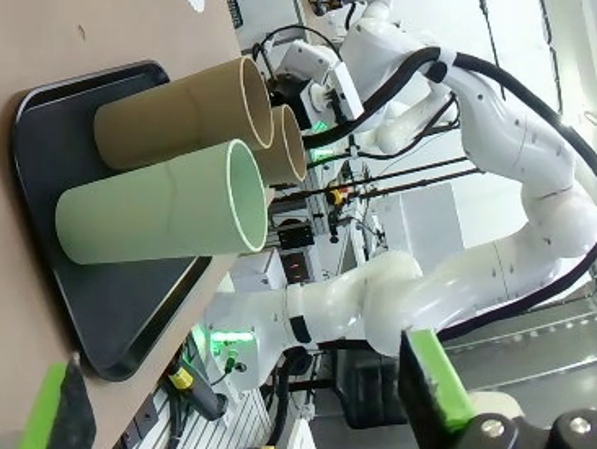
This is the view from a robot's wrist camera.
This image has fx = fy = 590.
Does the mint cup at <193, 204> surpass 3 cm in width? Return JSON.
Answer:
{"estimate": true}
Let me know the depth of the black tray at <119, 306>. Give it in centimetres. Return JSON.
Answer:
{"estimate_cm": 52.8}
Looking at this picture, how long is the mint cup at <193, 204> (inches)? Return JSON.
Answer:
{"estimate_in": 6.5}
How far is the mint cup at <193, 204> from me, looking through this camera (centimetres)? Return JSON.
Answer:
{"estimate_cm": 40.5}
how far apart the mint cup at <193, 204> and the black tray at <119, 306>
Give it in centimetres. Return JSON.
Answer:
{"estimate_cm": 18.3}
